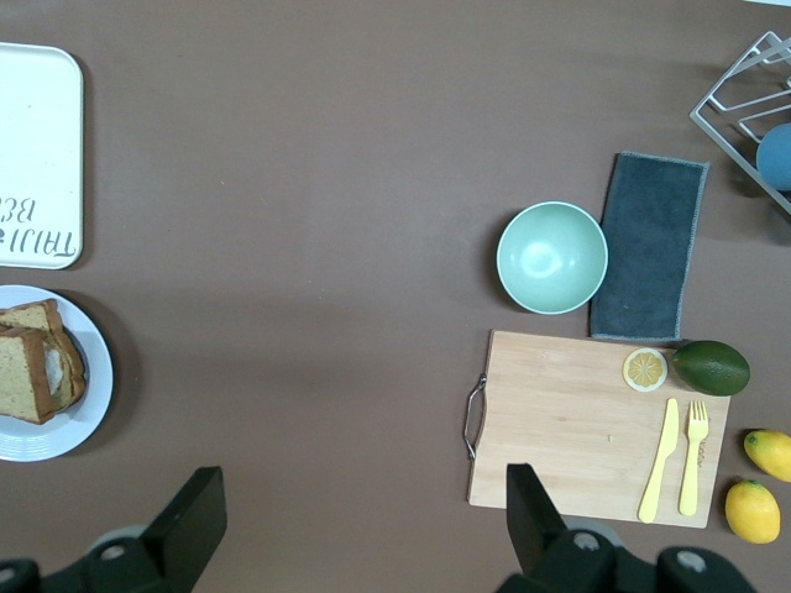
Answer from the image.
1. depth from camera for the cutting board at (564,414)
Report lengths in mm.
622 mm
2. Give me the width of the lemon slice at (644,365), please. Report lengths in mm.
57 mm
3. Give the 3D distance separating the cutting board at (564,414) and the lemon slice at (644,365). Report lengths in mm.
122 mm
